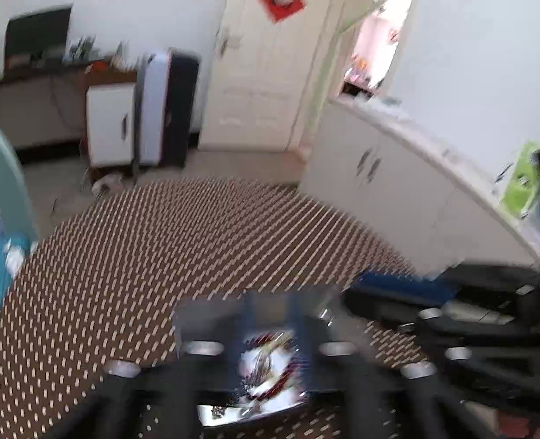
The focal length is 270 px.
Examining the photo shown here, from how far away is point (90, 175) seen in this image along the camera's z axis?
1337mm

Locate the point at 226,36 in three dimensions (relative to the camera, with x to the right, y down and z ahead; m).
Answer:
(-0.313, -1.334, 1.602)

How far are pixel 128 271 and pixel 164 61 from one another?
1.44 m

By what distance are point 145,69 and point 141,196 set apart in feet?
4.23

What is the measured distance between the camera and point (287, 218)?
41.5 centimetres

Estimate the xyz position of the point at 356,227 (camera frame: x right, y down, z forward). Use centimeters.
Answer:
(14.8, 1.3, 44.4)

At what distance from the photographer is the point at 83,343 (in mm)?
185

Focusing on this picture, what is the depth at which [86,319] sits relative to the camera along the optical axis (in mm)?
204

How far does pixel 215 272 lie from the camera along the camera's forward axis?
0.982ft

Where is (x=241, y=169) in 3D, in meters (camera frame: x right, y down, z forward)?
(-0.215, -0.383, 2.024)

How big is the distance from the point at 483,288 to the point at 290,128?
2426mm

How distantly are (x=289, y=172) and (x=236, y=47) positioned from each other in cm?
109.7

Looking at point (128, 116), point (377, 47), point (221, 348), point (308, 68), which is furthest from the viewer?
point (377, 47)

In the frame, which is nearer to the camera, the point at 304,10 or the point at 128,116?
the point at 128,116

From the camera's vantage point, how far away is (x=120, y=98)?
114.6cm

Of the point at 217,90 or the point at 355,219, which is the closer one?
the point at 355,219

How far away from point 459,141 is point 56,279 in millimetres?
1573

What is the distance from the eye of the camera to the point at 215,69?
1741 mm

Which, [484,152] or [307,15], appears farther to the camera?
[307,15]

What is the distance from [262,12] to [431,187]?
5.652 ft

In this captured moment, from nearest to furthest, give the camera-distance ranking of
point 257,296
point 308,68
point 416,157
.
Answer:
point 257,296 → point 416,157 → point 308,68

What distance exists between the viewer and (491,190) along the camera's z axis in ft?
2.72

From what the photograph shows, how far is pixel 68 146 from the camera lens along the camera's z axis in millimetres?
1589
